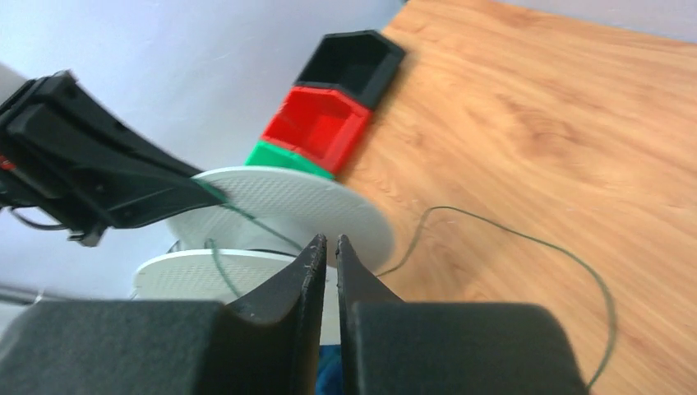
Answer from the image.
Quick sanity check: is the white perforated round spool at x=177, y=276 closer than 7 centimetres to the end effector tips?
no
